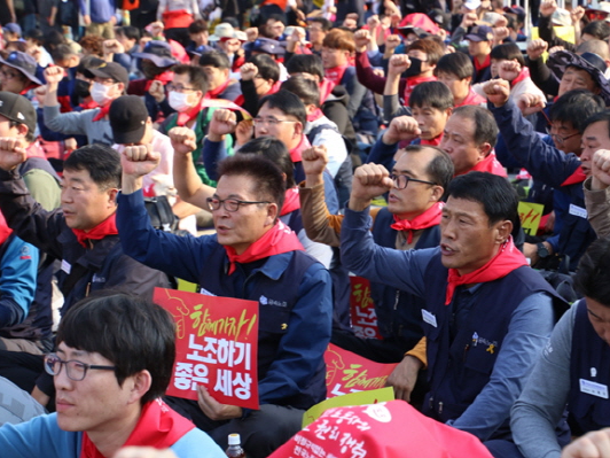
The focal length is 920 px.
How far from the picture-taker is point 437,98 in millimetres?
6243

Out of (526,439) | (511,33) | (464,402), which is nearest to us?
(526,439)

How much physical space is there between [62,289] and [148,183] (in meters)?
1.94

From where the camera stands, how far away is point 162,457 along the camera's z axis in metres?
1.36

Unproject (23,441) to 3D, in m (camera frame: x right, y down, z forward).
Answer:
(-0.81, 0.61, 2.64)

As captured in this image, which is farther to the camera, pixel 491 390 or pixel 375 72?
pixel 375 72

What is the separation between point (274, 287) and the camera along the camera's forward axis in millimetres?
3839

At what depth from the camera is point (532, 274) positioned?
3.54 meters

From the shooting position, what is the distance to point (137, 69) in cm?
1254

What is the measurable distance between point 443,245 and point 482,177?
0.32 m

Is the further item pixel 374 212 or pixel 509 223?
pixel 374 212

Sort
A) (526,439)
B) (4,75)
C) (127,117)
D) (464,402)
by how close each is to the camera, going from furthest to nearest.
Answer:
(4,75)
(127,117)
(464,402)
(526,439)

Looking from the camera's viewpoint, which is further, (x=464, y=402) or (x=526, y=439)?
(x=464, y=402)

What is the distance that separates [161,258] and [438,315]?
1236mm

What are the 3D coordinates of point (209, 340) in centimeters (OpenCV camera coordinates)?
(-39, 45, 372)

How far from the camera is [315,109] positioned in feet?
23.7

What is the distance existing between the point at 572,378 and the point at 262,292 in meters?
1.36

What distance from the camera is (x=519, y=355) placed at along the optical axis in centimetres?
331

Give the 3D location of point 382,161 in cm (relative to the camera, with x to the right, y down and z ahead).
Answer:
(51, -45, 610)

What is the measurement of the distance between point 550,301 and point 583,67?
138 inches

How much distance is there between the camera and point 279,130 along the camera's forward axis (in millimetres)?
5874

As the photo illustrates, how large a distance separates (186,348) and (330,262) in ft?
5.72

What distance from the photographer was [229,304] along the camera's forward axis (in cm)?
367
